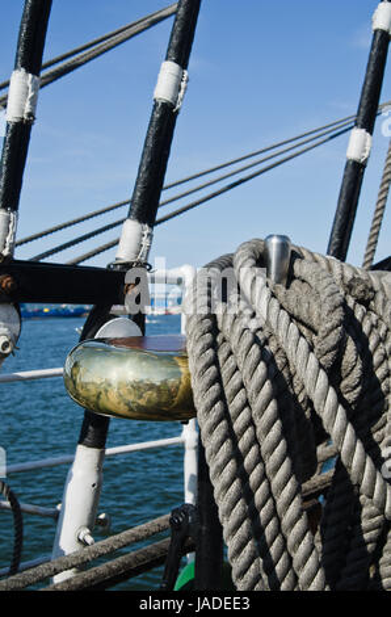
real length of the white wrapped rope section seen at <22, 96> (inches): 5
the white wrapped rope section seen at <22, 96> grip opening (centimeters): 7
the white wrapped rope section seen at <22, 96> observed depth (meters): 2.08
